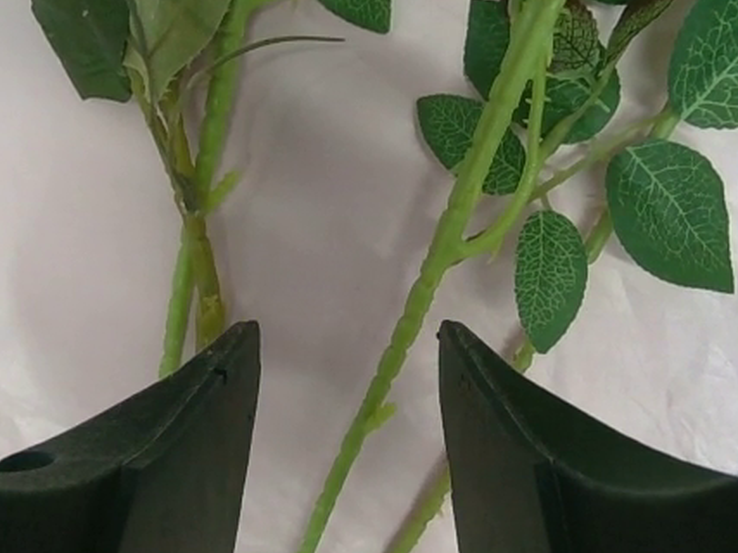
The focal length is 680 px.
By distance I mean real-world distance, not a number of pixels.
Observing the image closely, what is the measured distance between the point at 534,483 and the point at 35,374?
16.2 cm

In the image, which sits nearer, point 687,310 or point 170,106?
point 170,106

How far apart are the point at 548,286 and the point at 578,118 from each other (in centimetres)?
4.0

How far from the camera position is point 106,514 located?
0.061 metres

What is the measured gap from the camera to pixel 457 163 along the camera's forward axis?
0.530 ft

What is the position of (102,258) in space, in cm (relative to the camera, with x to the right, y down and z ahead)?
(-7.1, -0.5, 18.0)

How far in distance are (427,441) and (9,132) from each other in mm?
139

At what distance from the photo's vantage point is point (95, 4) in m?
0.135

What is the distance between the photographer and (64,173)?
0.175 metres

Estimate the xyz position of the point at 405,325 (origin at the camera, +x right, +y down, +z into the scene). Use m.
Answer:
(0.009, 0.012, 0.176)

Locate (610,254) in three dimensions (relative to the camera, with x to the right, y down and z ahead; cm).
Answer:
(6.3, -0.6, 17.7)

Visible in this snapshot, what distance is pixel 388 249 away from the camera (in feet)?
0.584

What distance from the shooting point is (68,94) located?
0.555 ft

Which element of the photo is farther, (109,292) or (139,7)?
(109,292)

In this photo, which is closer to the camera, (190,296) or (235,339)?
(235,339)

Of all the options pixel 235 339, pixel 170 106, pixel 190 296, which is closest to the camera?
pixel 235 339

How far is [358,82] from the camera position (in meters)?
0.167

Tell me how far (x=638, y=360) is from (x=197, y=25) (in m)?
0.140

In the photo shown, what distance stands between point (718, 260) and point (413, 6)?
9.5 centimetres

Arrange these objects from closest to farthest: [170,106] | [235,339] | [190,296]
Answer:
[235,339], [170,106], [190,296]

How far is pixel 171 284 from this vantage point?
0.180 meters

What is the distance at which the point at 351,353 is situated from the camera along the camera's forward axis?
7.30 inches

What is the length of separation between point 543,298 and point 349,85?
70mm
